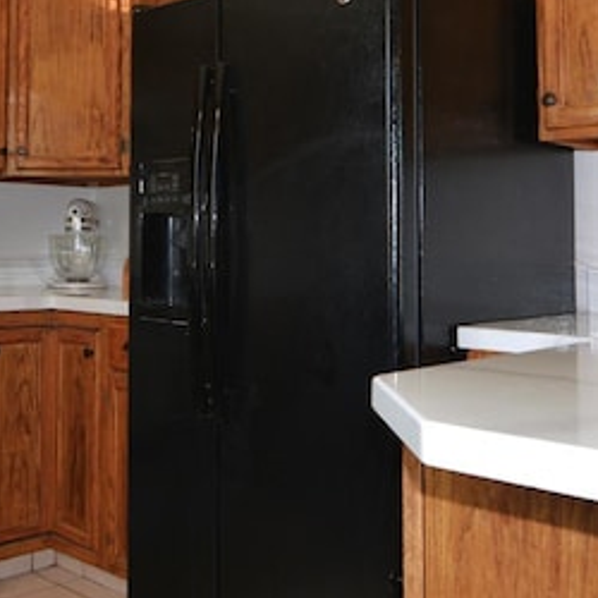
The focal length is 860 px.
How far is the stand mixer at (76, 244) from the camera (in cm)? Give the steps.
Opposite edges: (78, 197), (78, 292)
Physical size ≈ 38.1 cm
Size in pixels = 292 − 197 = 95 px
Depth = focal length × physical size ÷ size in pixels = 860 × 38.1 ÷ 95 = 344.9 cm
